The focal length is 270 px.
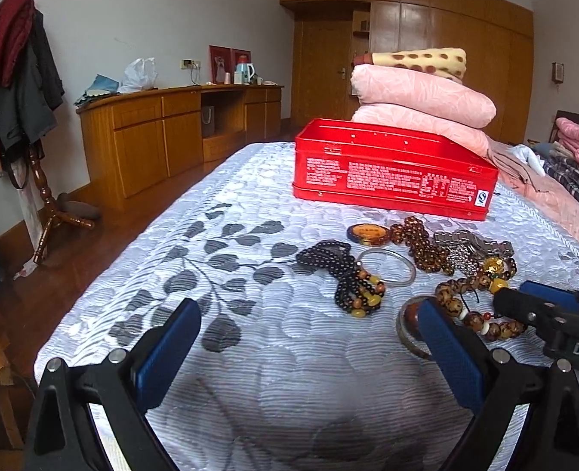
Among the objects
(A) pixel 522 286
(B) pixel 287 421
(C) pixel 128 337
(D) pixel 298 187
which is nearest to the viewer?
(B) pixel 287 421

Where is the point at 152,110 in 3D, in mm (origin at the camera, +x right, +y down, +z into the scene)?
(-855, -747, 1330)

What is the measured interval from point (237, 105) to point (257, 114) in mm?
303

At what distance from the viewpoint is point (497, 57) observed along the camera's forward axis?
1.968 metres

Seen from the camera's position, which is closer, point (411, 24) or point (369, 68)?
point (369, 68)

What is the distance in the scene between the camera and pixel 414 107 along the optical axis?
0.922 metres

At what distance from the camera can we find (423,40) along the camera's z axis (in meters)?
2.353

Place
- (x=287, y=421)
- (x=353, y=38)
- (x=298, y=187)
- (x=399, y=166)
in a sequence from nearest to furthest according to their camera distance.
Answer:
1. (x=287, y=421)
2. (x=399, y=166)
3. (x=298, y=187)
4. (x=353, y=38)

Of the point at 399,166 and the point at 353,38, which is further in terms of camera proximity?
the point at 353,38

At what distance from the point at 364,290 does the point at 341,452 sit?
94mm

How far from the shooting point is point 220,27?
2.083 metres

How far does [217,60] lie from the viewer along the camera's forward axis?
7.364 feet

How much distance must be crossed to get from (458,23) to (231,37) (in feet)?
9.266

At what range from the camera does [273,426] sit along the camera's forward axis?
3.57 inches

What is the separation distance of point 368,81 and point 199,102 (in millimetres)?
1278

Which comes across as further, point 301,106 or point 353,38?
point 301,106

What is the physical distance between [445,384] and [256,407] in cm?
9.2

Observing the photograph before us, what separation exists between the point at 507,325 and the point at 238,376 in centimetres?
15.7

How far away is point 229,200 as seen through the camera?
0.286 meters

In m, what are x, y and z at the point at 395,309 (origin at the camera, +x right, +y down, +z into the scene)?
(0.065, 0.047, 0.151)

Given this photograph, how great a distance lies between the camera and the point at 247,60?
8.815 ft

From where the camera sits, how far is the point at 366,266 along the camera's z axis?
0.625 feet

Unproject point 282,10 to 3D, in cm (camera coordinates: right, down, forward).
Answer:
(-19.1, -336.0, 290.4)
